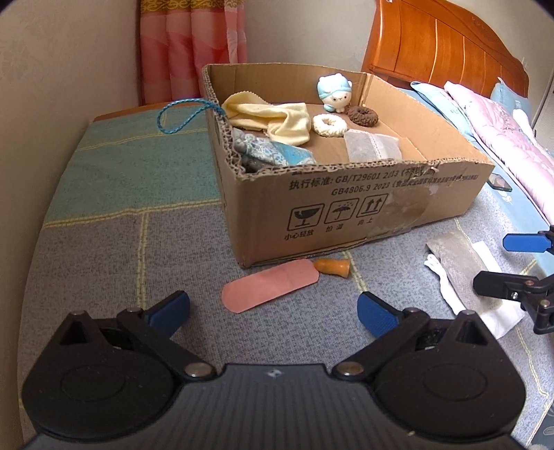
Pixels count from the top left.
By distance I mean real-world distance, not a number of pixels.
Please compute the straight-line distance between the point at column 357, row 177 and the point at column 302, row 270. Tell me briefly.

Estimated: 73 mm.

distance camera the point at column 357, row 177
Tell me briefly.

Roughly 131 mm.

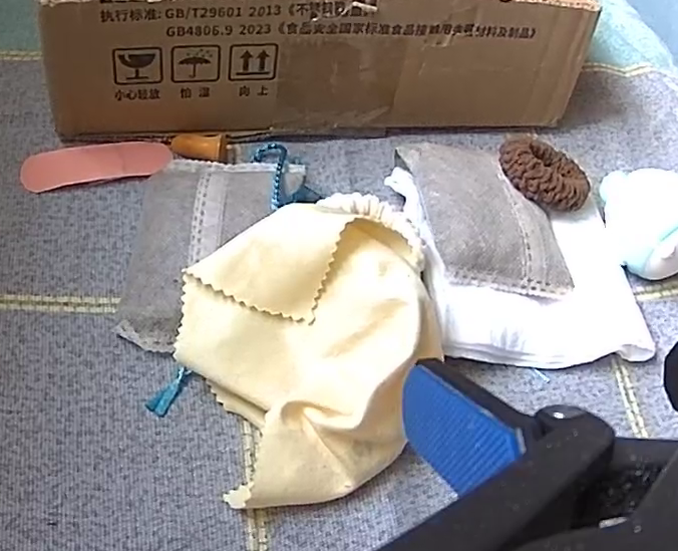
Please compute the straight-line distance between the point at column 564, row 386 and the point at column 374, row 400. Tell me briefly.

Estimated: 99 mm.

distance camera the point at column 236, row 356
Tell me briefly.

Roughly 253 mm.

